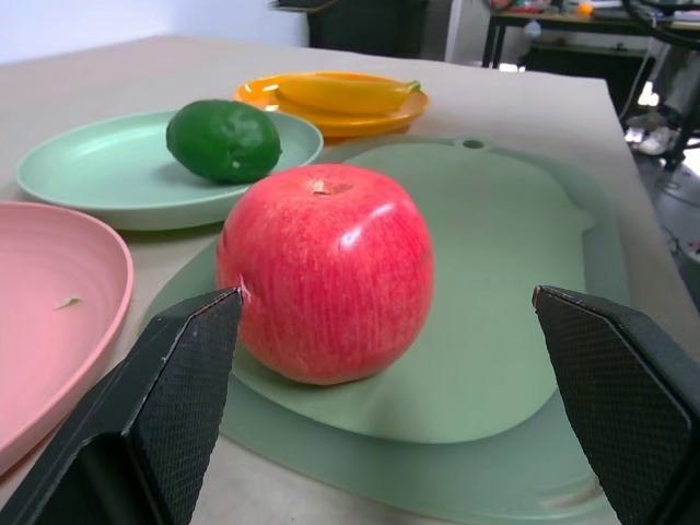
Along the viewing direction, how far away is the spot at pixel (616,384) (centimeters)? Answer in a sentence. Measured from the camera, the spot at pixel (616,384) is 7.1 centimeters away.
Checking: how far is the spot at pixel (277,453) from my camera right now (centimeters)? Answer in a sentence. Seen from the camera, the spot at pixel (277,453) lies at a depth of 13.8 centimeters.
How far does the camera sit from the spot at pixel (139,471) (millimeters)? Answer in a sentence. The distance between the lens and the spot at pixel (139,471) is 58 millimeters.
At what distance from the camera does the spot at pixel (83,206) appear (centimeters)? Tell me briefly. The depth of the spot at pixel (83,206) is 21.7 centimeters.
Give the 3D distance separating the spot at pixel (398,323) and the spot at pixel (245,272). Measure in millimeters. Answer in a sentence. The spot at pixel (245,272) lies at a distance from the spot at pixel (398,323) of about 51 millimeters.
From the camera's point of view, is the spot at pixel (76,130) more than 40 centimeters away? no
